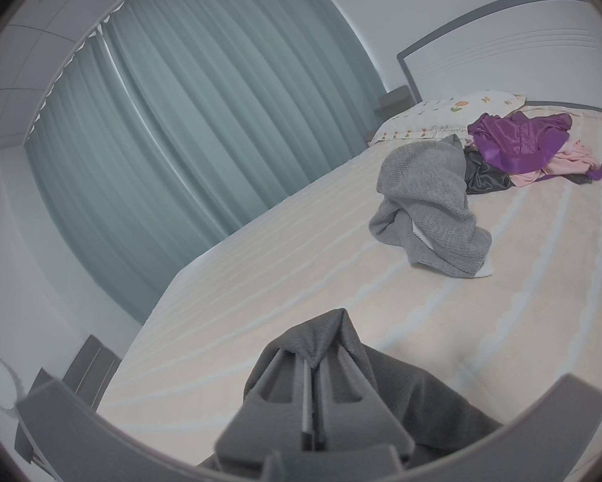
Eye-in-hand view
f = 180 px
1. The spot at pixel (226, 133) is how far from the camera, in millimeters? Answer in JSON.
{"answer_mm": 1109}
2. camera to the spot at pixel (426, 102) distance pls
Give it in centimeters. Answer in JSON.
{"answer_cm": 75.2}
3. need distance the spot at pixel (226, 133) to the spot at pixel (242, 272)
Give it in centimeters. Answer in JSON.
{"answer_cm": 107.7}
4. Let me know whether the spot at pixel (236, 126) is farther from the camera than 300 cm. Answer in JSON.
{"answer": false}
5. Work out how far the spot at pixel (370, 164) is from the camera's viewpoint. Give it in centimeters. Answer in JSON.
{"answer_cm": 69.6}
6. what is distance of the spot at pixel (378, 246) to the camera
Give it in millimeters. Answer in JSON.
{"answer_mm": 295}
